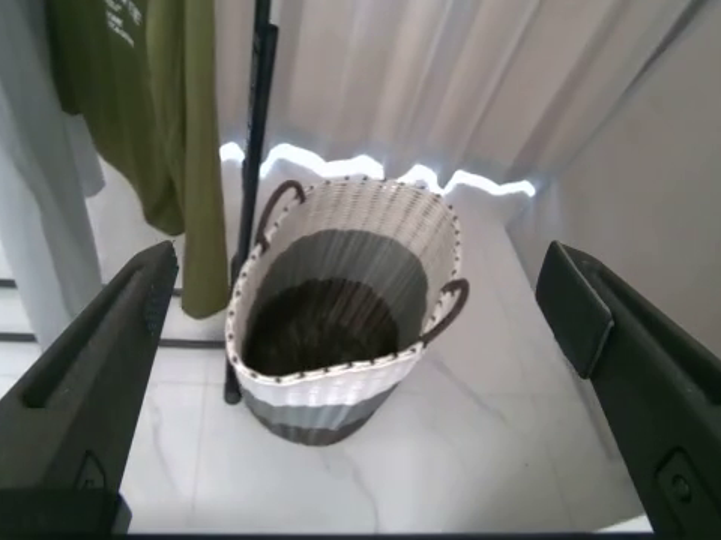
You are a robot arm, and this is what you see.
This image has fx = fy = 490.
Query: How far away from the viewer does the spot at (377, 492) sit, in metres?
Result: ~1.0 m
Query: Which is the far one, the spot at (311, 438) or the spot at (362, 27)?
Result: the spot at (362, 27)
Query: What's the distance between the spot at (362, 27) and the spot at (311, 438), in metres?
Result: ~1.1 m
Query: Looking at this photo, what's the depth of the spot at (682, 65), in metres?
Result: ~1.2 m
